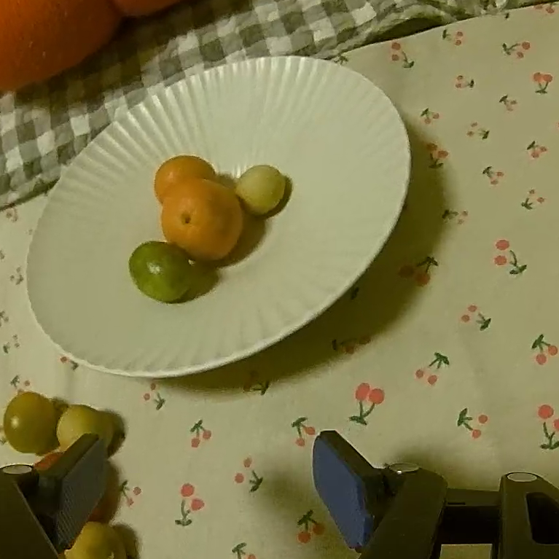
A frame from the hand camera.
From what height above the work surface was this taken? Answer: 20.8cm
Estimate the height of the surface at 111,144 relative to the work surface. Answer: 3.2cm
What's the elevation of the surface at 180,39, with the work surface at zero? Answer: 4.2cm
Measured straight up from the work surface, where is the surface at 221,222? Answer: 2.7cm
